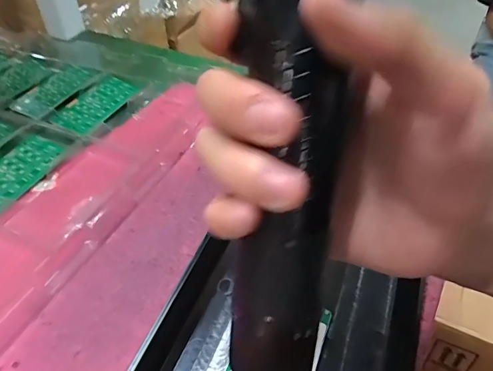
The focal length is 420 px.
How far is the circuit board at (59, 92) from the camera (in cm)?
48.2
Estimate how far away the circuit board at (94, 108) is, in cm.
45.4
